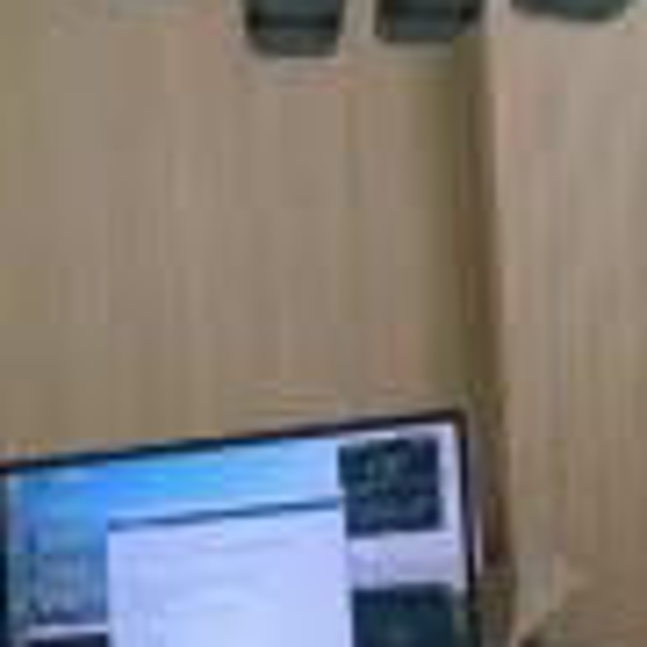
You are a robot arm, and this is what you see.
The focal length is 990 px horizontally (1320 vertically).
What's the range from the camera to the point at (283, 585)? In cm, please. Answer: Roughly 107.4cm from the viewpoint.
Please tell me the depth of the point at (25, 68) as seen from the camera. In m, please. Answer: I'd say 2.833m.
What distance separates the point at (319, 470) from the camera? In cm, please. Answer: The camera is 108.4cm from the point at (319, 470).
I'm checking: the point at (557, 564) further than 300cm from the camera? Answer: No
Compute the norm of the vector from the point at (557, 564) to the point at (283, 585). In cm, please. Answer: Around 145.6cm, point to point.
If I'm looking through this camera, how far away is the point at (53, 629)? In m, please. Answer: Estimated at 1.093m.
